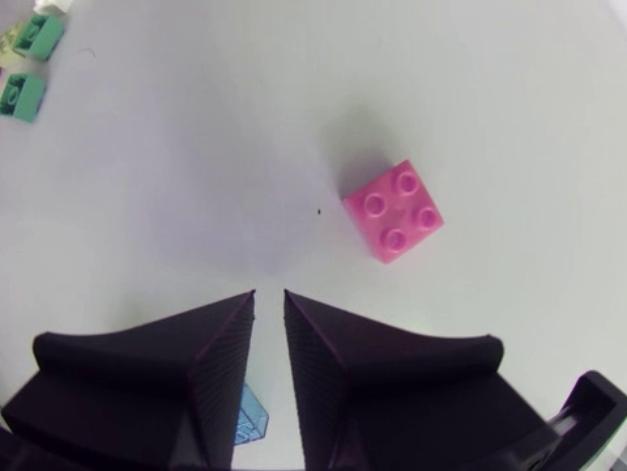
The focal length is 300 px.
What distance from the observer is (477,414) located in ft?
0.125

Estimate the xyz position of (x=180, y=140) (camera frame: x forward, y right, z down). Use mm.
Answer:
(129, -64, -46)

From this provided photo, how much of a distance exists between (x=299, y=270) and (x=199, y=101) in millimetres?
96

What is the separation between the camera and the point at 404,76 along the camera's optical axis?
0.132 metres

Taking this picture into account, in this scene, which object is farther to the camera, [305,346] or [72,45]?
[72,45]

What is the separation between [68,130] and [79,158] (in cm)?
2.4

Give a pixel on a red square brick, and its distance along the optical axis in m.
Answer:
(392, 211), 0.116 m

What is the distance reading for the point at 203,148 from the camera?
130 millimetres

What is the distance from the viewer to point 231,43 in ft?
0.418

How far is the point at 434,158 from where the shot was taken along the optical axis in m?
0.135

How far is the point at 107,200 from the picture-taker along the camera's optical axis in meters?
0.129

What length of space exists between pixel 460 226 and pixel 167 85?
0.545ft

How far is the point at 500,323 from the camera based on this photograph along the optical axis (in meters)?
0.141

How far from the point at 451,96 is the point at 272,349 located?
0.158 metres

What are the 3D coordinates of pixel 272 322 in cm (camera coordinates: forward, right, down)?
(13.5, -1.9, 4.1)

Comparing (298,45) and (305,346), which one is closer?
(305,346)

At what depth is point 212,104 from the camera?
0.129 meters
